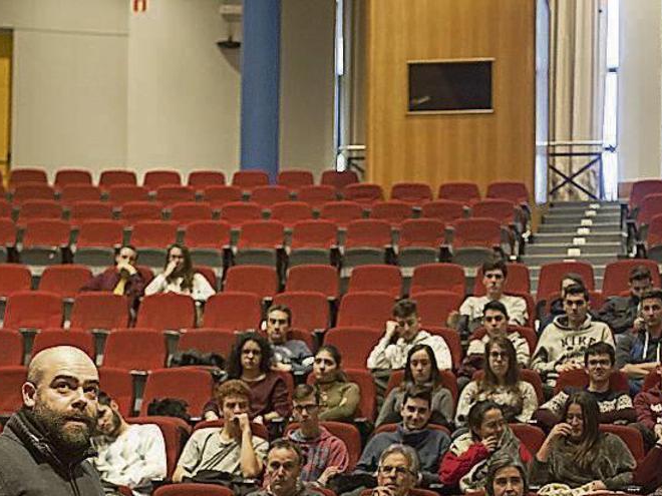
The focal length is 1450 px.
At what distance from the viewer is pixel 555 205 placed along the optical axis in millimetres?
15255

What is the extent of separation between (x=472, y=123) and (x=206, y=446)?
7.61 meters

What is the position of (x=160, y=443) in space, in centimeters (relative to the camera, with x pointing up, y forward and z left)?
(-97, 722, 84)

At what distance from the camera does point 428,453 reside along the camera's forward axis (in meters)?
7.12

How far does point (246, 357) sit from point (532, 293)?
139 inches

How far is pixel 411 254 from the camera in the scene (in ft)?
36.9

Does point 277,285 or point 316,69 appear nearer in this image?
point 277,285

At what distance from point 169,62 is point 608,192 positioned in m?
5.82

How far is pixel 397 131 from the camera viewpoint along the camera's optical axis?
14439 mm

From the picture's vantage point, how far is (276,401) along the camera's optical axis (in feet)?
26.4

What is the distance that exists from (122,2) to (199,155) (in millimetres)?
2213

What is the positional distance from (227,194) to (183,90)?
525 centimetres

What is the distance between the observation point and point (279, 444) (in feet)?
21.1

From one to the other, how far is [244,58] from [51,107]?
424cm

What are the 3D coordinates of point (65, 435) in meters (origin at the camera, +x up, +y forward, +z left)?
(-0.34, 2.65, 0.48)

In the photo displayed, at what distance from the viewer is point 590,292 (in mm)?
9598

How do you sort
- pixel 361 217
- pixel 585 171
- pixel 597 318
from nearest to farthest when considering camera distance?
pixel 597 318
pixel 361 217
pixel 585 171

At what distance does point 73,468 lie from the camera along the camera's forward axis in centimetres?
272

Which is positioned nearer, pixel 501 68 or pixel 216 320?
pixel 216 320

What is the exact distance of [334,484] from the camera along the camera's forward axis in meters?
6.80

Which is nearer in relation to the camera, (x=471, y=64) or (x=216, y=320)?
(x=216, y=320)

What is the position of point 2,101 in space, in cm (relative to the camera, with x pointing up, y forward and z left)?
(192, 1907, 430)

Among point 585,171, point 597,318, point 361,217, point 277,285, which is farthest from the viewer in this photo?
point 585,171
